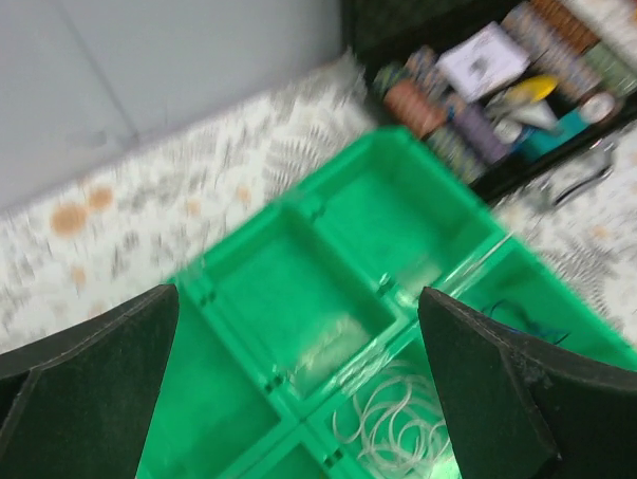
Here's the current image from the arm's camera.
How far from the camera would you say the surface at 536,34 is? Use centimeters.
50.4 cm.

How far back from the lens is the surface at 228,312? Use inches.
13.4 in.

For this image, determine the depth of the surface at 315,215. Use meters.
0.375 m.

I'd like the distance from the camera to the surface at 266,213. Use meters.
0.412 m.

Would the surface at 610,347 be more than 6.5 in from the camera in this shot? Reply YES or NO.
YES.

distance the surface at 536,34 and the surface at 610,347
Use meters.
0.368 m.

